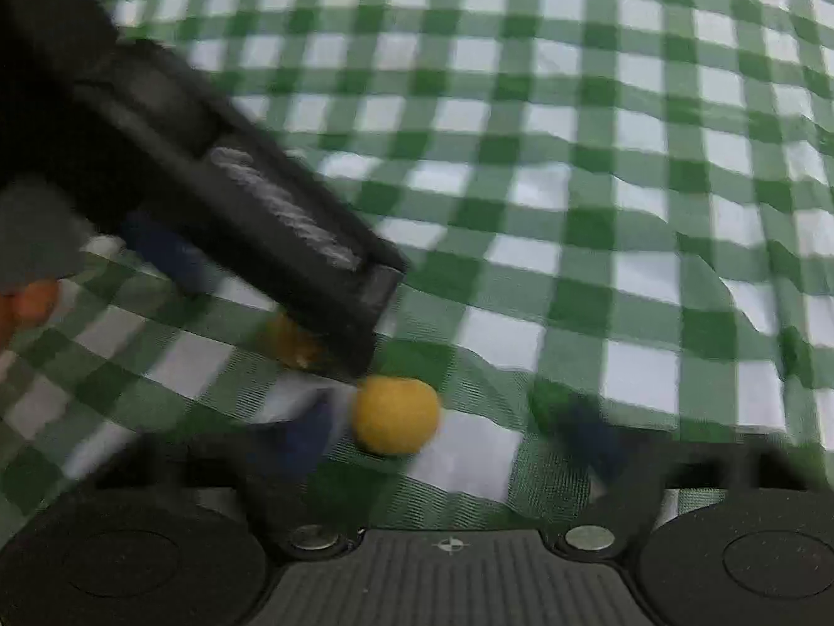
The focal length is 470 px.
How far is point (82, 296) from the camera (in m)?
0.199
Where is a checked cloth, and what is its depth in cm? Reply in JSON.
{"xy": [647, 120], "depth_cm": 27.2}
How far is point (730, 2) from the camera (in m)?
0.274
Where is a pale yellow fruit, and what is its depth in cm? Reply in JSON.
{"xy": [396, 413], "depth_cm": 13.9}
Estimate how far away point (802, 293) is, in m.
0.197
